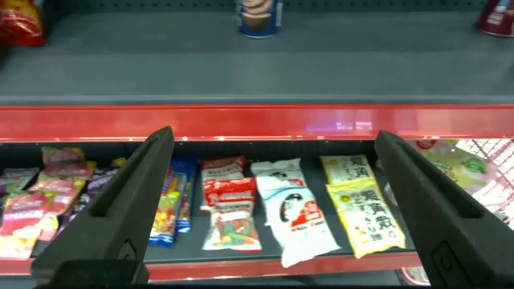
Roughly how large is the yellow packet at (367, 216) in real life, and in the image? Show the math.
Real size: about 17.5 cm
Edge pixels: (352, 179), (382, 250)
Size in pixels = sqrt((382 - 352)^2 + (250 - 179)^2) = 77 px
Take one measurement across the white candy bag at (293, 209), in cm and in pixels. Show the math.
Real size: about 24.5 cm
Edge pixels: (276, 162), (311, 257)
Size in pixels = sqrt((311 - 276)^2 + (257 - 162)^2) = 101 px
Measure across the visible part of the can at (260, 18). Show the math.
Real size: about 6.2 cm
Edge pixels: (238, 18), (280, 18)
Size in pixels = 280 - 238 = 42 px
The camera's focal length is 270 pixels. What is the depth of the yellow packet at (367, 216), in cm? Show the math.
Distance = focal length * real size / size in pixels = 270 * 17.5 / 77 = 61.4 cm
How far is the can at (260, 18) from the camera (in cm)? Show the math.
Distance = focal length * real size / size in pixels = 270 * 6.2 / 42 = 39.9 cm
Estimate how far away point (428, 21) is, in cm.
45.1
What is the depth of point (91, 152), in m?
0.692
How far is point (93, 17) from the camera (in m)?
0.450
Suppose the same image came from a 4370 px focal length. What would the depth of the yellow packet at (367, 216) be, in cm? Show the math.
Distance = focal length * real size / size in pixels = 4370 * 17.5 / 77 = 993.2 cm
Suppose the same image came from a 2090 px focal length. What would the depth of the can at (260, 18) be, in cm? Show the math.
Distance = focal length * real size / size in pixels = 2090 * 6.2 / 42 = 308.5 cm
